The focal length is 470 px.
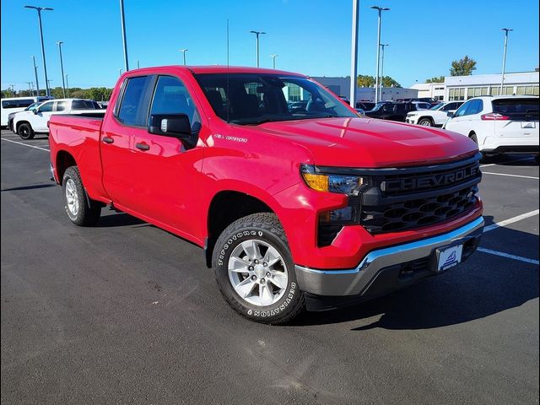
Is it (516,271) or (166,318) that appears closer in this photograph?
(166,318)

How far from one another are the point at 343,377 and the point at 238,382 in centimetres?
64

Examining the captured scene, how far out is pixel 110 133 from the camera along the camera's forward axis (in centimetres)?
494

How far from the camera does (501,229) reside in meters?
5.95

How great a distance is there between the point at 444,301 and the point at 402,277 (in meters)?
1.07

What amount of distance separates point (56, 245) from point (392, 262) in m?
3.98

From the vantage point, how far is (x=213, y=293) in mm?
4102

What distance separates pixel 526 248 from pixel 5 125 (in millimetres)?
29463

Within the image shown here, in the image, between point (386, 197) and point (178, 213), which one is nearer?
point (386, 197)

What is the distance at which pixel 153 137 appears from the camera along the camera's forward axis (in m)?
4.27

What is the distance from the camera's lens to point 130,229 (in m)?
6.10

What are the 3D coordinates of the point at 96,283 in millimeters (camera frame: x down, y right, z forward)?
(738, -1572, 4270)

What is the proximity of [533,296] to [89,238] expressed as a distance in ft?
15.5

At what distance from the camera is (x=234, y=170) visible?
342 centimetres

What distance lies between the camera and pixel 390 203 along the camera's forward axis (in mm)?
2943

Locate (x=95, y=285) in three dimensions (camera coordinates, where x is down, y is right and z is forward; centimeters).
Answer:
(75, -157, 423)

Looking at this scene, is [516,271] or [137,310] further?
[516,271]

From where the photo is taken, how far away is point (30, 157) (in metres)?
14.5

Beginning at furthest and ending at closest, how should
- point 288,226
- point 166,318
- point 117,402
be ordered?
1. point 166,318
2. point 288,226
3. point 117,402

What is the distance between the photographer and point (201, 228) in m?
3.88

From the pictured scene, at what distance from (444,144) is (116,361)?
8.73ft

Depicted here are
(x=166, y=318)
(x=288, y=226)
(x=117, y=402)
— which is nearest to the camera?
(x=117, y=402)

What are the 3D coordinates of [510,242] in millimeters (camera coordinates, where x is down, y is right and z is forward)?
(462, 2780, 5434)
